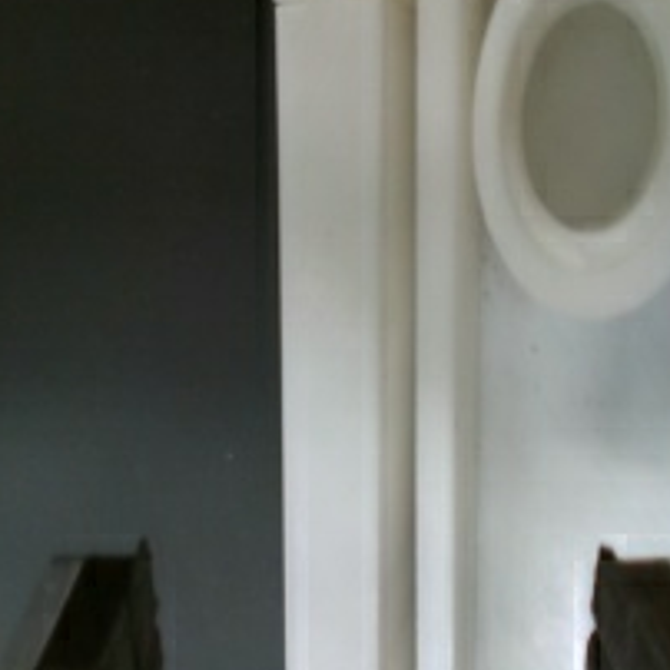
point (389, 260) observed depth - 9.3 centimetres
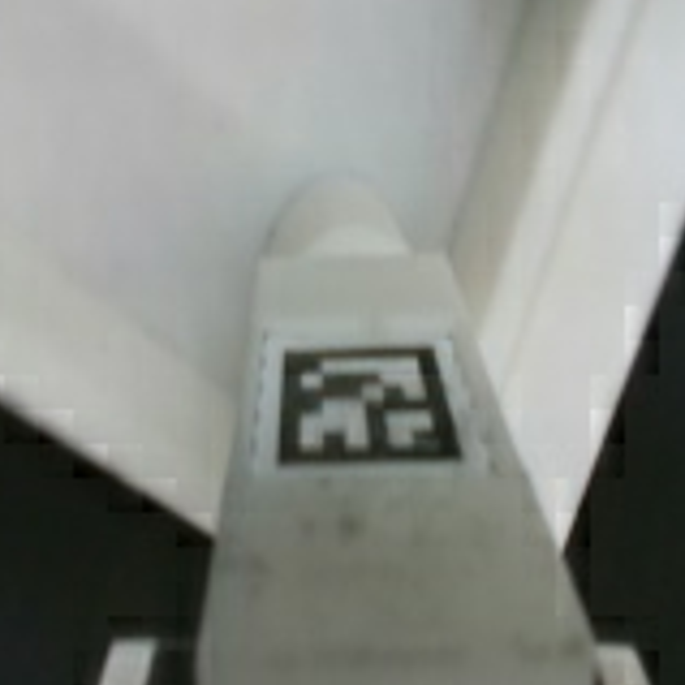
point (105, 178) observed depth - 13.4 centimetres
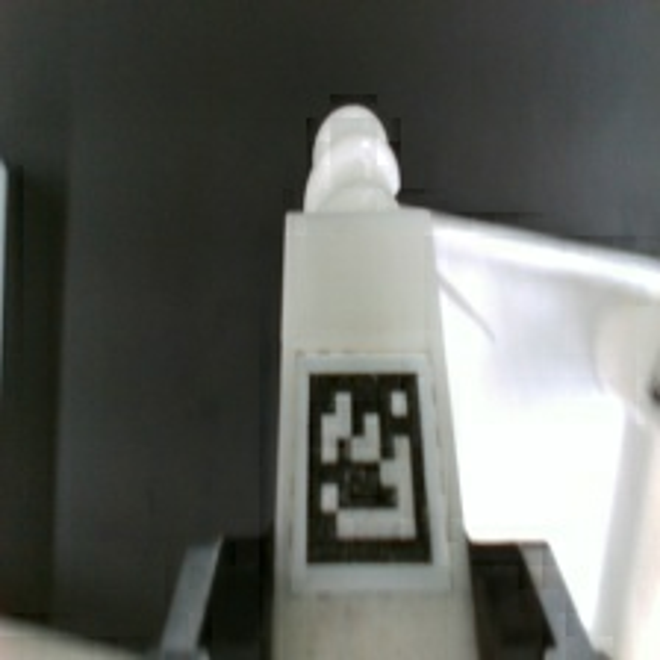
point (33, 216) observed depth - 24.4 centimetres
